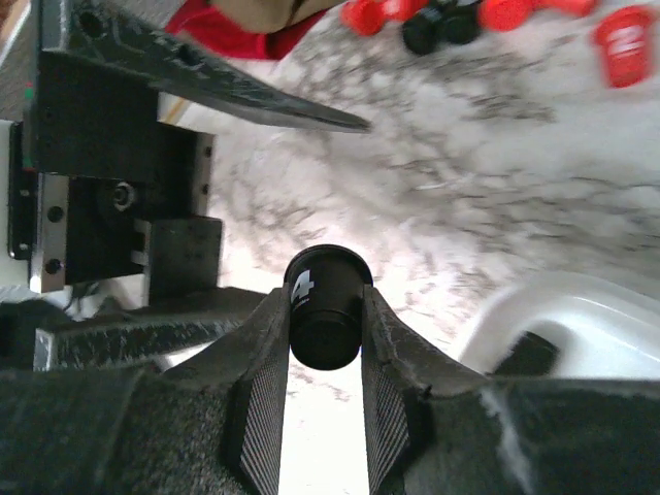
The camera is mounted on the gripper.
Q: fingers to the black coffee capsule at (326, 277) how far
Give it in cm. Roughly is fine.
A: 1
